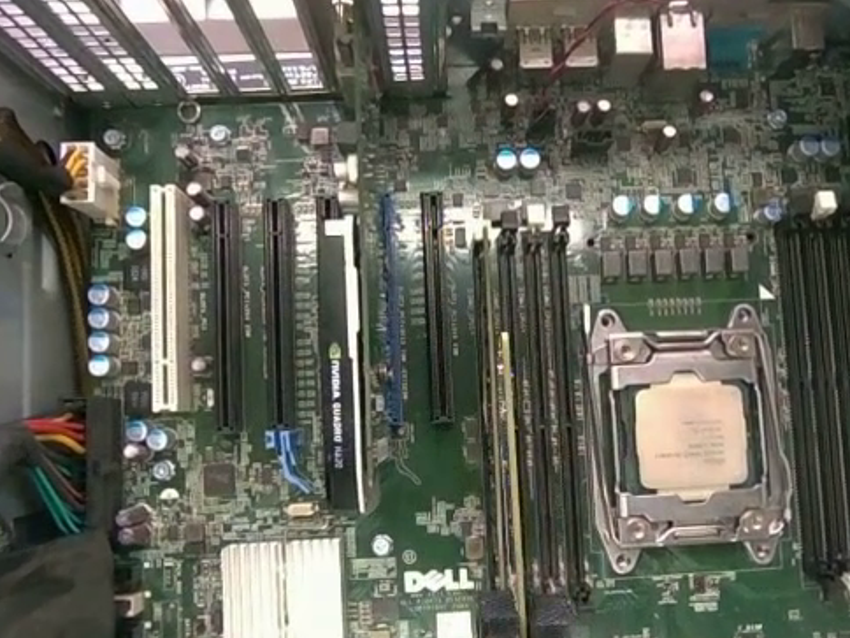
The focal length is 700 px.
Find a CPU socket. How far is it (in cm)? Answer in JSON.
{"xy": [689, 470], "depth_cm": 26.9}
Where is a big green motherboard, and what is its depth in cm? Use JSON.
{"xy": [654, 225], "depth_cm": 28.3}
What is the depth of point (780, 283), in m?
0.28
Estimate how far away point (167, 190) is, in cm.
26.2
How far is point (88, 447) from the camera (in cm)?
24.4
